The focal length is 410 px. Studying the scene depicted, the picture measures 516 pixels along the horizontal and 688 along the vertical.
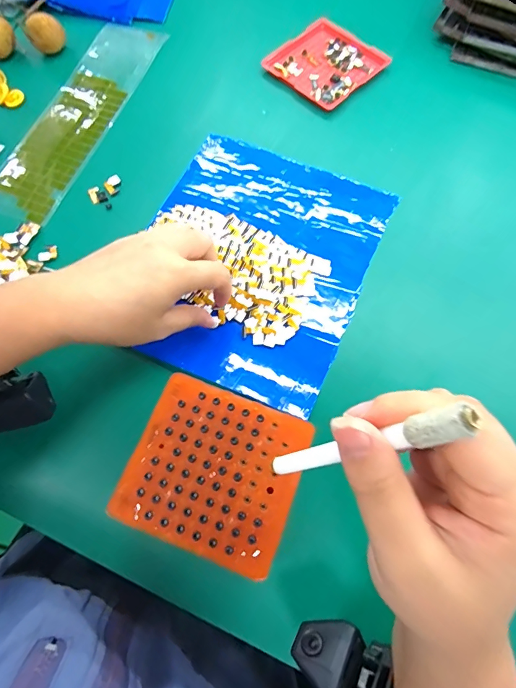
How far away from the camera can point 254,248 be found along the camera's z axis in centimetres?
35.4

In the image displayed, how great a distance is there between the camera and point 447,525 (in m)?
0.140

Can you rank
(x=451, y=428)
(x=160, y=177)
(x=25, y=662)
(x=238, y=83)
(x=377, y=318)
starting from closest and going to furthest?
(x=451, y=428), (x=25, y=662), (x=377, y=318), (x=160, y=177), (x=238, y=83)

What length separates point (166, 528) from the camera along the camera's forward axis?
0.680 feet

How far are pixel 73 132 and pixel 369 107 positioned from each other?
0.988 ft

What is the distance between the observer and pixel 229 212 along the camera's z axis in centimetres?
37.2

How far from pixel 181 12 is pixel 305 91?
0.198m

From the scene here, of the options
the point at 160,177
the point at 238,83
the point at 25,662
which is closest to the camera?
the point at 25,662

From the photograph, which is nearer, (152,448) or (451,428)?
(451,428)

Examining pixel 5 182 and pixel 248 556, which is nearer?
pixel 248 556

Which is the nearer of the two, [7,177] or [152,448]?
[152,448]

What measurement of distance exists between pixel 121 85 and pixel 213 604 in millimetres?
489

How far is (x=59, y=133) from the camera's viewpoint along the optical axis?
0.411 meters

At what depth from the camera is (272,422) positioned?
0.232m

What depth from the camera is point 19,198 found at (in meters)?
0.376

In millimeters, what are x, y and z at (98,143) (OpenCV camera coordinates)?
(-158, -199, 404)

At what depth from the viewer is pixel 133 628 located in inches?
10.53

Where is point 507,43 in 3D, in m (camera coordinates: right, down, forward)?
(0.252, -0.304, 0.412)

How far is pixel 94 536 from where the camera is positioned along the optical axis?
28.5 centimetres

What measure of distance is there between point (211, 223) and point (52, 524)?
268mm

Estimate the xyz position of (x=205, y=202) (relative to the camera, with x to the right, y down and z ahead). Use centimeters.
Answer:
(-4.8, -13.0, 37.5)

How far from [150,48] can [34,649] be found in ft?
1.788

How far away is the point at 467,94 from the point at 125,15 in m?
0.395
